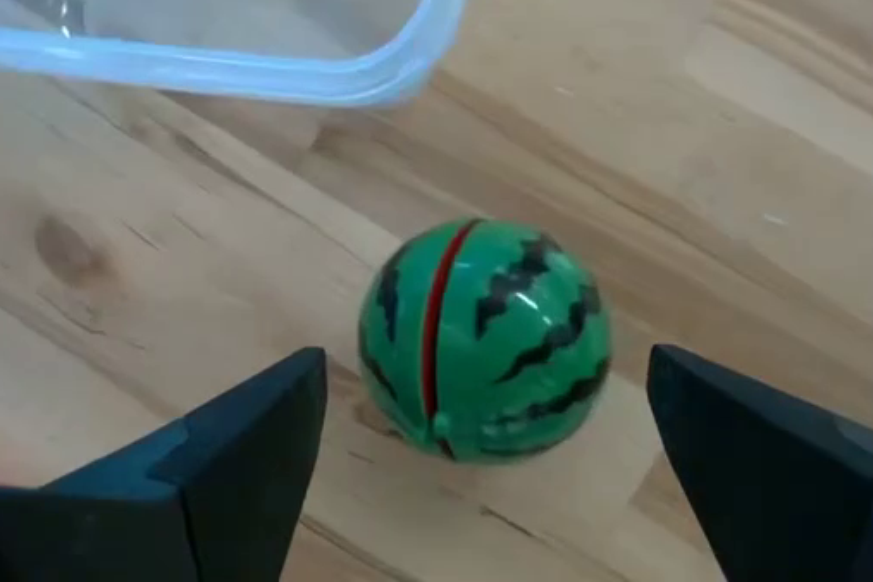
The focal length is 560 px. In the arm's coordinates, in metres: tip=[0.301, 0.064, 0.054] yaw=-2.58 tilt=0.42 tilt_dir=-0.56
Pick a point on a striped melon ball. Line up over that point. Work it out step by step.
Striped melon ball: at (481, 336)
Going straight down, the gripper lands at: (495, 363)
Offset right in the image ≈ -0.003 m
Offset up in the image ≈ 0.005 m
Image right, in the arm's axes = (cos(yaw), sin(yaw)) = (cos(-2.58), sin(-2.58)) = (-0.846, -0.533)
Image up, in the arm's axes = (-sin(yaw), cos(yaw)) = (0.533, -0.846)
Move = offset right × image right + offset up × image up = -0.003 × (-0.846, -0.533) + 0.005 × (0.533, -0.846) = (0.005, -0.003) m
New position = tip + move = (0.301, 0.064) + (0.005, -0.003) = (0.306, 0.061) m
Length of the move = √(0.005² + (-0.003)²) = 0.006 m
Lined up before the move (within 0.02 m)? 0.006 < 0.02, so yes
